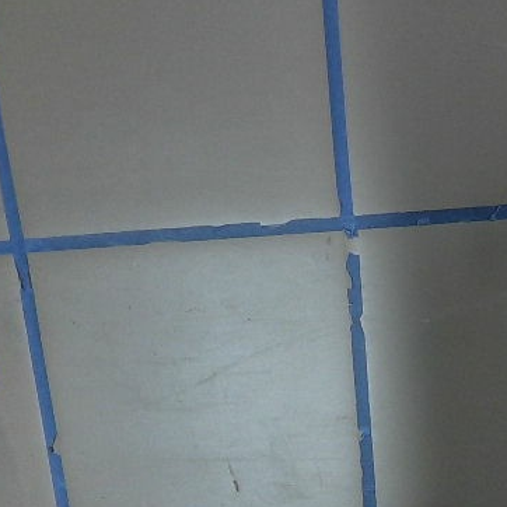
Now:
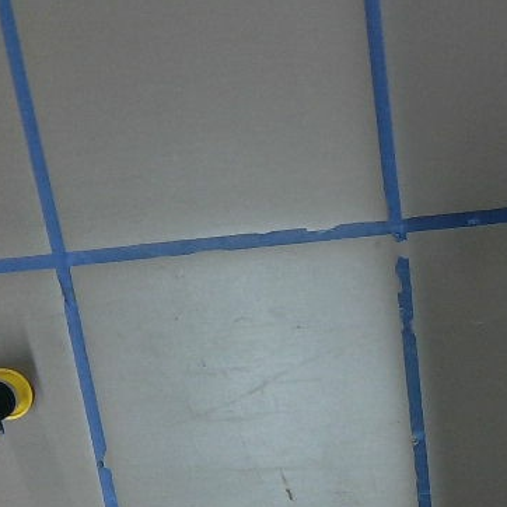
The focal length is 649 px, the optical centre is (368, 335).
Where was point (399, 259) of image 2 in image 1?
[350, 256]
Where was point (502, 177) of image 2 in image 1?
[451, 178]
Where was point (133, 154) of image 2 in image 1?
[92, 144]
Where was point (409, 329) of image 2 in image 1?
[358, 325]
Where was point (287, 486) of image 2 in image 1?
[234, 478]
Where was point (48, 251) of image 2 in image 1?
[6, 237]
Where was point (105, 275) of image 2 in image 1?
[61, 261]
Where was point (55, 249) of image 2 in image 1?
[13, 236]
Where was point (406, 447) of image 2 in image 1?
[354, 442]
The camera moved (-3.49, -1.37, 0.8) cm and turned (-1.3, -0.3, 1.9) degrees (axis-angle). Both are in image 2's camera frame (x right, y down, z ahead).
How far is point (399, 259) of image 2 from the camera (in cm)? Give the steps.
In image 1: (350, 256)
Lens distortion: small
Corrected for the turn = (350, 256) rotated by (1.3, 0.3, -1.9) degrees = (350, 242)
Parallax in x = 350 - 399 = -49 px
Pixels from centre = 350 - 368 = -18 px
Depth = (focal length × move right - pixels from centre × move ahead) / parallax = (649 × (-3.49) - (-18) × 0.8) / (-49) = (-2265.01 - (-14.4)) / (-49) = -2250.61 / (-49) = 45.9 cm
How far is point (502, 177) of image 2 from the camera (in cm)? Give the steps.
In image 1: (451, 178)
Lens distortion: small
Corrected for the turn = (451, 178) rotated by (1.3, 0.3, -1.9) degrees = (449, 159)
Parallax in x = 449 - 502 = -53 px
Pixels from centre = 449 - 368 = 81 px
Depth = (focal length × move right - pixels from centre × move ahead) / parallax = (649 × (-3.49) - 81 × 0.8) / (-53) = (-2265.01 - 64.8) / (-53) = -2329.81 / (-53) = 44.0 cm
